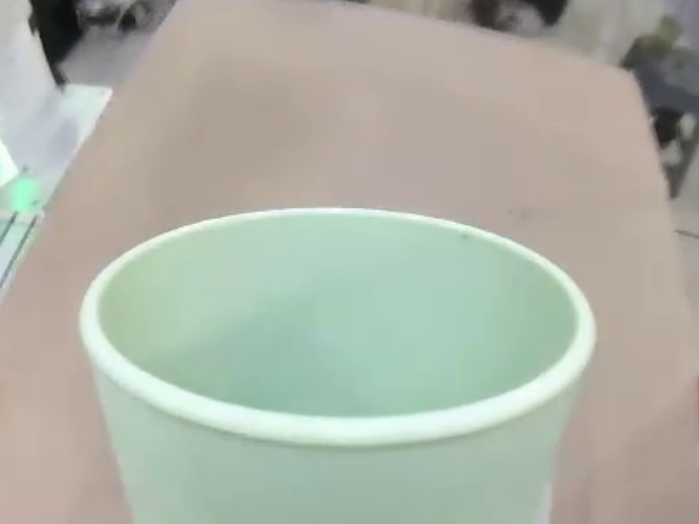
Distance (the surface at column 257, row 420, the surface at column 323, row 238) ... 80mm
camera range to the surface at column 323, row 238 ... 148mm
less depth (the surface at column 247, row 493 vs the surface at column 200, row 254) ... The surface at column 247, row 493
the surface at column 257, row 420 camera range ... 72mm
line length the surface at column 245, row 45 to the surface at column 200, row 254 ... 611mm
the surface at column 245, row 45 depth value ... 687mm
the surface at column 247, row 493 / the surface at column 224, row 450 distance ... 7mm
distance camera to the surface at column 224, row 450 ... 74mm
